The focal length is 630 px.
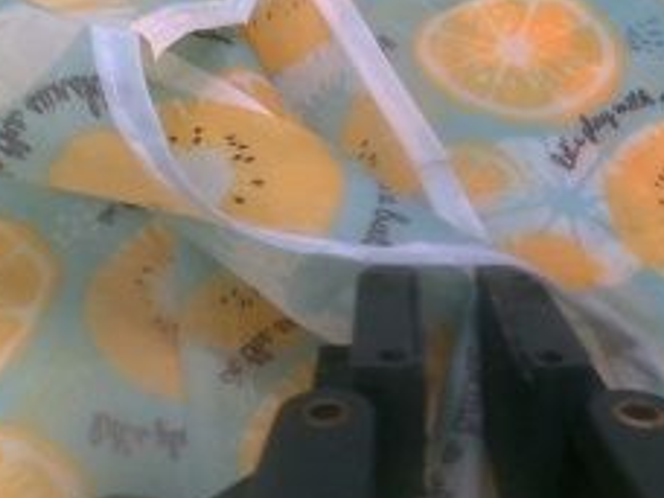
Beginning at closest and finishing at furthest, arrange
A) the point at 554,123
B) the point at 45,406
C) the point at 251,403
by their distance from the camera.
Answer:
the point at 251,403 < the point at 45,406 < the point at 554,123

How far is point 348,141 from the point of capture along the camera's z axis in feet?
0.484

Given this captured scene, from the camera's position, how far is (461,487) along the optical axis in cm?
8.9

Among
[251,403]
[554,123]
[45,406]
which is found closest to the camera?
[251,403]

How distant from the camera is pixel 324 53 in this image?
16.2 cm

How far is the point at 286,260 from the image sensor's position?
0.109 m

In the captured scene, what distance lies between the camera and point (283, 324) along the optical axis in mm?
110

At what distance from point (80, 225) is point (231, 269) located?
1.74 inches

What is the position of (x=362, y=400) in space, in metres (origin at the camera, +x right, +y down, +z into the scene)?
(0.004, 0.018, 0.073)

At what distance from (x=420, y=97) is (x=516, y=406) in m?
0.095

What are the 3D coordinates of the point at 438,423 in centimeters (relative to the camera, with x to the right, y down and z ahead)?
(1.6, 2.6, 9.3)

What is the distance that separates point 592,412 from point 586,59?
117 millimetres

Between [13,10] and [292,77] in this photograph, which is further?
[292,77]

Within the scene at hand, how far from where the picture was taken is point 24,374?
0.426ft

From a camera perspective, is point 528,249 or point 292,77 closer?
point 528,249

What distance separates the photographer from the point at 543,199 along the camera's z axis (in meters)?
0.137

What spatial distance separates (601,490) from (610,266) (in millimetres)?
73

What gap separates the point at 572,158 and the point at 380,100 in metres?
0.046

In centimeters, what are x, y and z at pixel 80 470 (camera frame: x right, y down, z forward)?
(-4.6, 4.1, 11.8)

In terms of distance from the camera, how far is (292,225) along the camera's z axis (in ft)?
0.377

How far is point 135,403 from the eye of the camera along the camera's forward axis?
104 millimetres

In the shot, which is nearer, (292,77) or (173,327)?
(173,327)

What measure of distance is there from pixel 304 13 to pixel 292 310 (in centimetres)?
9.6
